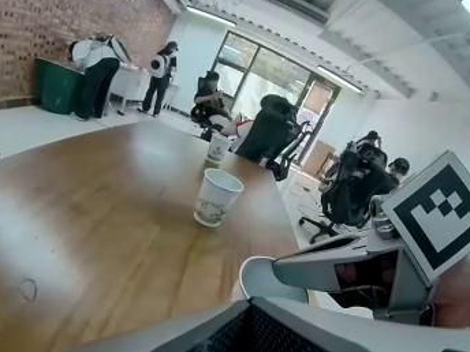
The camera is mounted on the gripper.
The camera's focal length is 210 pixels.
Would you mind estimating how wide the white cup at (220, 188) is?
A) 243mm
B) 61mm
C) 122mm
B
Can you estimate how long the white cup at (220, 188) is?
A) 790mm
B) 104mm
C) 204mm
D) 402mm
B
